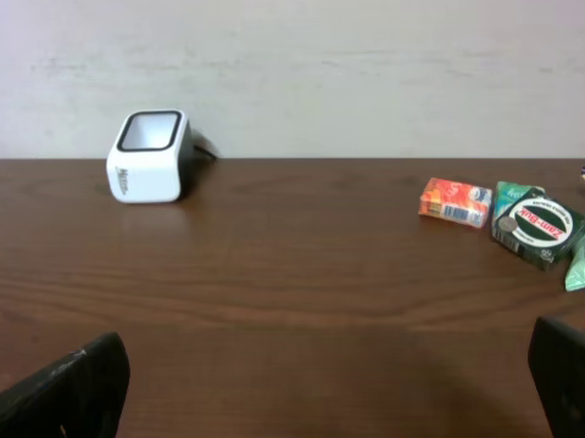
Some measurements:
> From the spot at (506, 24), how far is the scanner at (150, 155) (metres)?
0.489 metres
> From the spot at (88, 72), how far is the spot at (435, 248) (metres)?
0.545 metres
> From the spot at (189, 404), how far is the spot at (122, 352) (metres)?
0.203 metres
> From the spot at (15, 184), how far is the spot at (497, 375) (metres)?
0.657 metres
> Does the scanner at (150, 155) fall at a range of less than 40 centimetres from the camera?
No
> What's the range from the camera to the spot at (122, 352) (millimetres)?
96 millimetres
